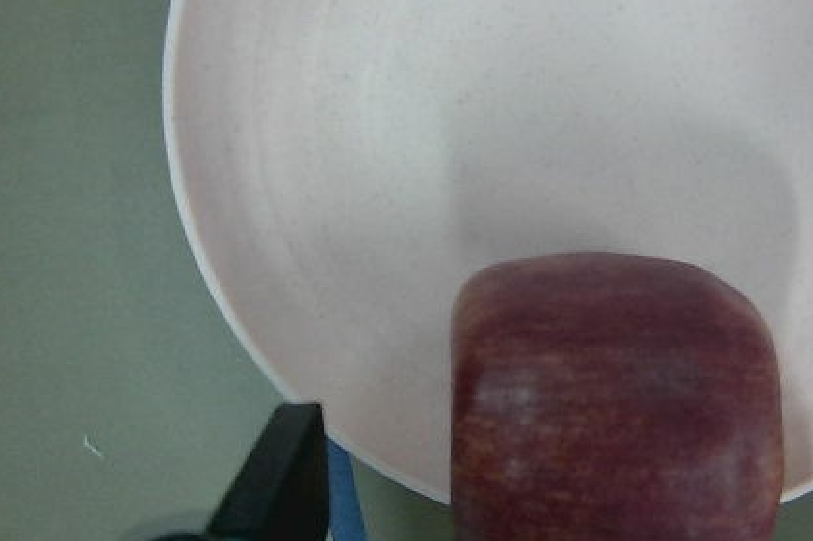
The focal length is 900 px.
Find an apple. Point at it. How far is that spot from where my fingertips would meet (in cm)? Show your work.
Where the fingertips would meet: pixel (594, 425), depth: about 15.9 cm
Apple: pixel (619, 436), depth: about 15.4 cm
Forward = object depth - fingertip depth = 15.4 - 15.9 = -0.5 cm
Right of the fingertips: about 0.4 cm
Down from the fingertips: about 0.1 cm
Distance = sqrt(forward^2 + right^2 + down^2) = sqrt((-0.5)^2 + 0.4^2 + 0.1^2) = 0.6 cm
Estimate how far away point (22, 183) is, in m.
0.231
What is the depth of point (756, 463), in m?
0.160
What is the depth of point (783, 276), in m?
0.227
